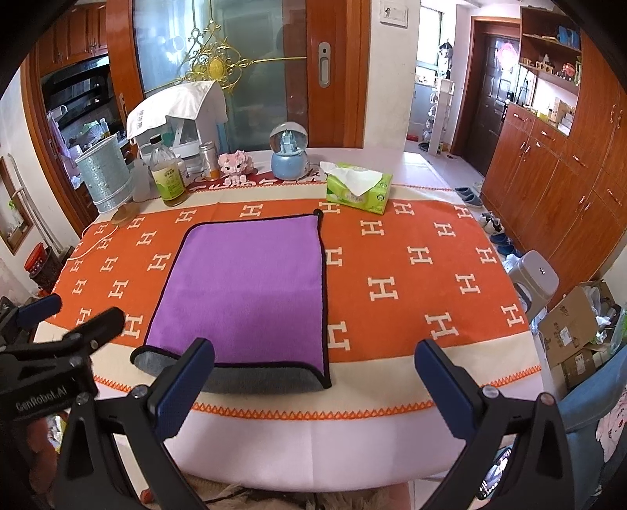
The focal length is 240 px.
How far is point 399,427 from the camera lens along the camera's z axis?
242 mm

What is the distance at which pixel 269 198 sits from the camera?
1.795 ft

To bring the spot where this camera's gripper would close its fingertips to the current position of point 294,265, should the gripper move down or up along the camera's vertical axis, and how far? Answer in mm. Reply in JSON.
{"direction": "up", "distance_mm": 44}

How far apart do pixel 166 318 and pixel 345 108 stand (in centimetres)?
77.3

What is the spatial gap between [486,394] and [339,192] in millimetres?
481

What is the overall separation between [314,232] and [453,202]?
15.62 inches

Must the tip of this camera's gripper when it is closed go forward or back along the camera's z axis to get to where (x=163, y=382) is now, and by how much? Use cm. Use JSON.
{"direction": "back", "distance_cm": 5.6}

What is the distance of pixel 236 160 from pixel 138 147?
389 millimetres

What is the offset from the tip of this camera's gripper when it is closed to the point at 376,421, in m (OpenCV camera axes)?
(0.076, 0.154, 0.121)

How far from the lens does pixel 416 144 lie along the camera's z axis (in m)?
2.708

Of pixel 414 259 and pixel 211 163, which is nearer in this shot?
pixel 414 259

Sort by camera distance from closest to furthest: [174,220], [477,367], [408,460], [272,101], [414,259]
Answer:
[408,460] < [477,367] < [414,259] < [174,220] < [272,101]

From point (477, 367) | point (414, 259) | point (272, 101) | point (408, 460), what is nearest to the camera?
point (408, 460)

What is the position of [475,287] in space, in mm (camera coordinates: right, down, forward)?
(302, 33, 375)

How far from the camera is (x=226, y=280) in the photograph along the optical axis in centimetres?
38.7

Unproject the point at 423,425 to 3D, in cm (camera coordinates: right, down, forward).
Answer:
(14.0, 20.2, 23.9)

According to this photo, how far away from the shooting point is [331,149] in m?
0.747

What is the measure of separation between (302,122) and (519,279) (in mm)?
1447

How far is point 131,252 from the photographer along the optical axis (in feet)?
1.462

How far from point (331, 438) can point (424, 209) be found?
1.678 ft

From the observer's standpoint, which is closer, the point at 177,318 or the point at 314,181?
the point at 177,318

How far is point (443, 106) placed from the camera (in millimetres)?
2089

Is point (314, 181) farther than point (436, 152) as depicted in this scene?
No

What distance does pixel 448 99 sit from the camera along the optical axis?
2.003m

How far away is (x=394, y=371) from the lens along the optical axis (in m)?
0.292

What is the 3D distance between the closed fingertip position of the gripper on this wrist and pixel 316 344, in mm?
200

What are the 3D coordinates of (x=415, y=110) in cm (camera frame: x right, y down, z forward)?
(135.6, -213.8, 250.4)
